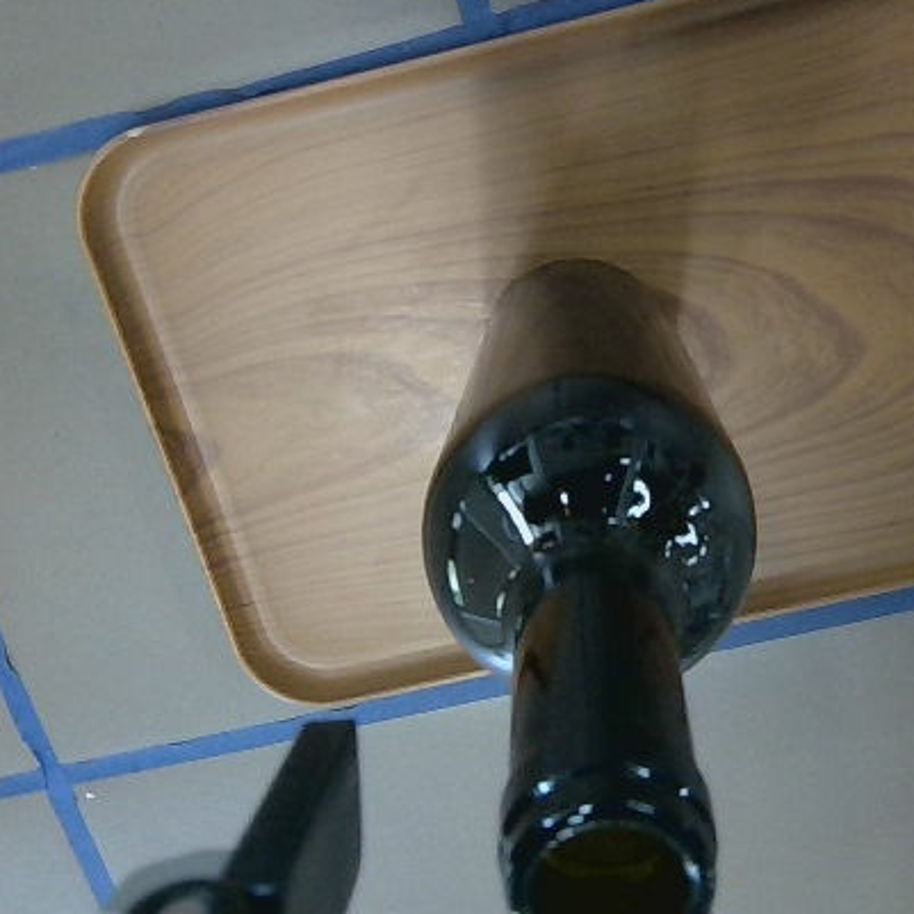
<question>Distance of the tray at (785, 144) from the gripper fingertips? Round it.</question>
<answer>24 centimetres.</answer>
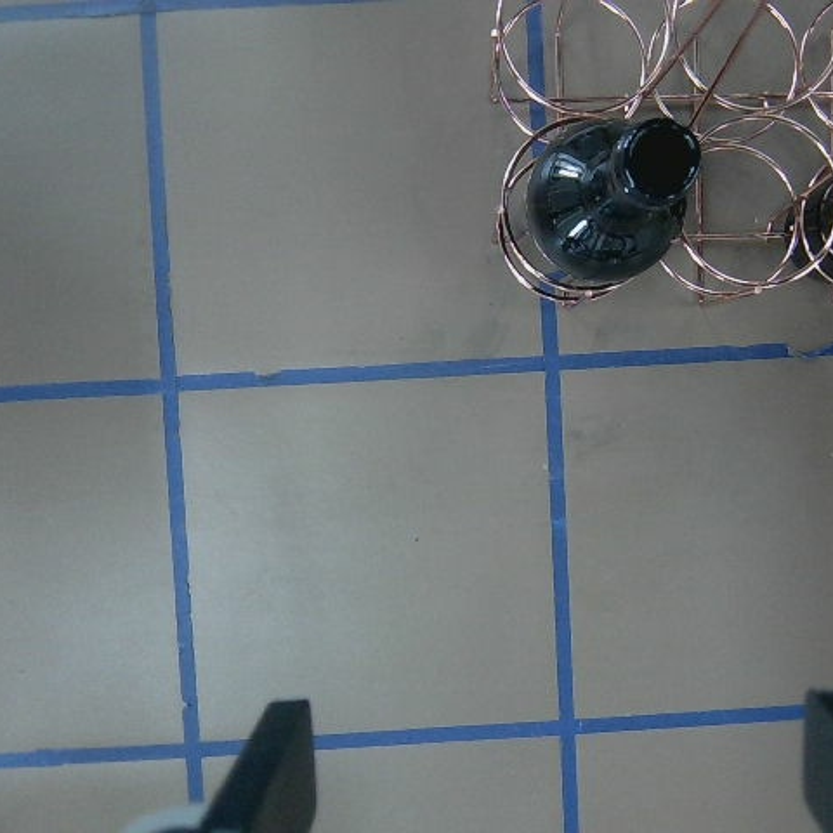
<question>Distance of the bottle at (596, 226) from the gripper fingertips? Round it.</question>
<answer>23 centimetres.</answer>
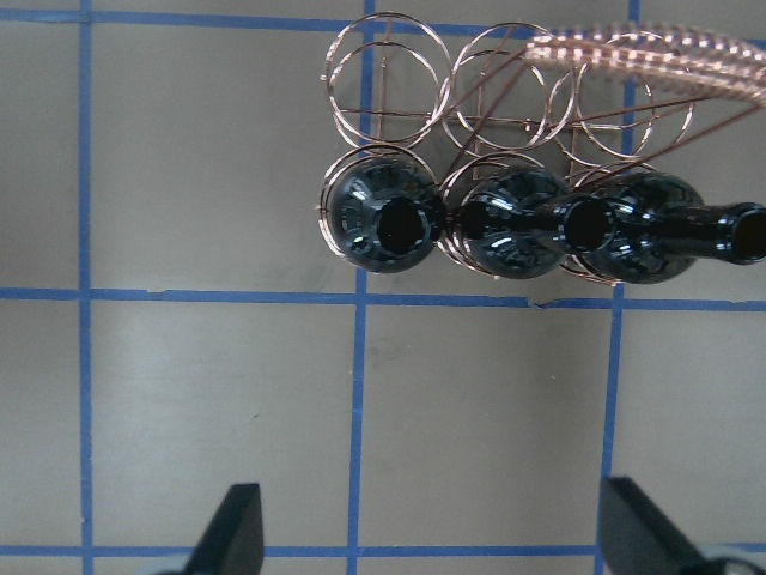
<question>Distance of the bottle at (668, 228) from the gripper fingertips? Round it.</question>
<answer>23 centimetres.</answer>
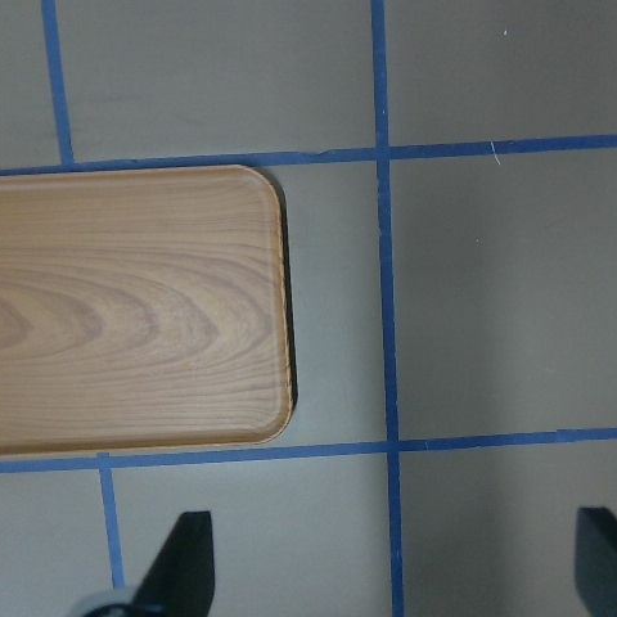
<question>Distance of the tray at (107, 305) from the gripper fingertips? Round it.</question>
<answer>38 centimetres.</answer>
